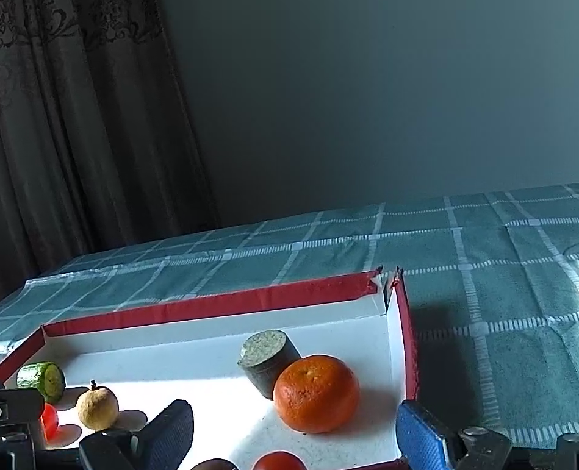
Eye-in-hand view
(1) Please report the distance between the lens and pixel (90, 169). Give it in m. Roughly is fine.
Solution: Roughly 1.08 m
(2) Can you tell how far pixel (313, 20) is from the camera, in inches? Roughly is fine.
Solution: Roughly 45 in
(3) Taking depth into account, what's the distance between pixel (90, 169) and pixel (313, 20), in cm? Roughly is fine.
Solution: Roughly 70 cm
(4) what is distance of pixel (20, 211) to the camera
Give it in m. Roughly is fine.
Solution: Roughly 0.94 m
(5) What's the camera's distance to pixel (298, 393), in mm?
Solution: Roughly 219 mm
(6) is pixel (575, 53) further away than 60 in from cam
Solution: No
